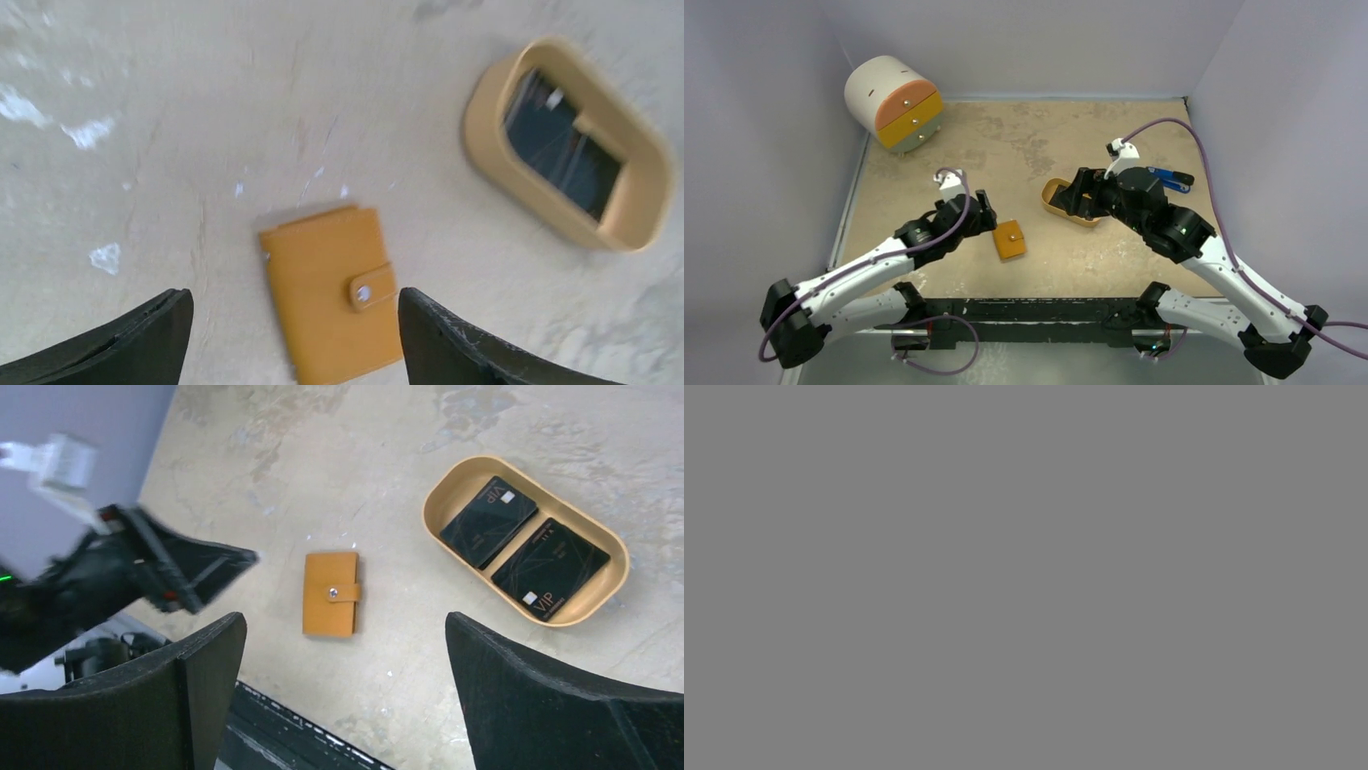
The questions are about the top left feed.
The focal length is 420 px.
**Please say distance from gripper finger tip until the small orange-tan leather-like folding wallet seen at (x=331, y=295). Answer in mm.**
114

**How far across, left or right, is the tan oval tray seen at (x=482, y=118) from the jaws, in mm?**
124 to the right

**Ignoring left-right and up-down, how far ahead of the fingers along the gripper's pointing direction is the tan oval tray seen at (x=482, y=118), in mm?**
172

